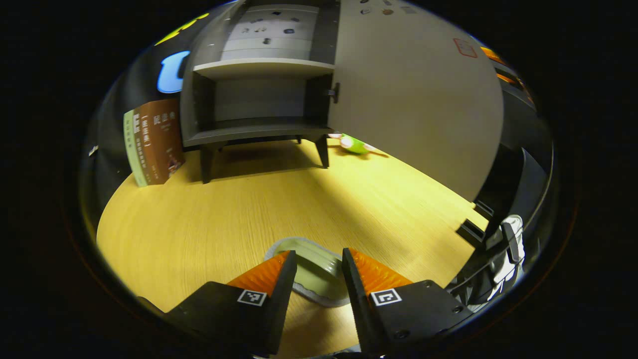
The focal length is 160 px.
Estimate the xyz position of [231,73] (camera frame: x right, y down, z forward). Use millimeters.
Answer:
(-240, -347, 294)

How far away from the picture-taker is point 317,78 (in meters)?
0.411

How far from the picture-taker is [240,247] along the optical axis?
0.208 meters

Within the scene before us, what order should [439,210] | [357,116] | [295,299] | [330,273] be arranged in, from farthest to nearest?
1. [439,210]
2. [357,116]
3. [295,299]
4. [330,273]

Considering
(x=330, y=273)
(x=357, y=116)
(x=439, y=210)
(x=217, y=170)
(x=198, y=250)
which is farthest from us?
(x=217, y=170)

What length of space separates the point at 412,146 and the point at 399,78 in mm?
125

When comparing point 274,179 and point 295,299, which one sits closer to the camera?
point 295,299

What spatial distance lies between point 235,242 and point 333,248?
158mm

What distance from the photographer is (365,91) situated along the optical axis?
0.242 m

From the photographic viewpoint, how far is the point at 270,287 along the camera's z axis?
79mm

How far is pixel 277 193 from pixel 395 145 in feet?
0.847

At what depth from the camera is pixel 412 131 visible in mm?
184

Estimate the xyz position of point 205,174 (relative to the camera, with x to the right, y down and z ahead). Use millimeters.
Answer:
(-281, -24, 333)

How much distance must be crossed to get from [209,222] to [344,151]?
539mm

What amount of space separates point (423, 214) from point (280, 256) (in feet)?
1.160

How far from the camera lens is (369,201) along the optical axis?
1.155 ft

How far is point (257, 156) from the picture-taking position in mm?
502

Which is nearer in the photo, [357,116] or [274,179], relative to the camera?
[357,116]

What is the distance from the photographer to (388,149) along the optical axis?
0.763 ft

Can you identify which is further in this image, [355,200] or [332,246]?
[355,200]

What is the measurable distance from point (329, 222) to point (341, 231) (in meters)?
0.030

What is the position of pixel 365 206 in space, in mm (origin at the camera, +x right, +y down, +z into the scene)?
(105, 59, 334)

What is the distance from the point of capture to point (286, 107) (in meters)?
0.522
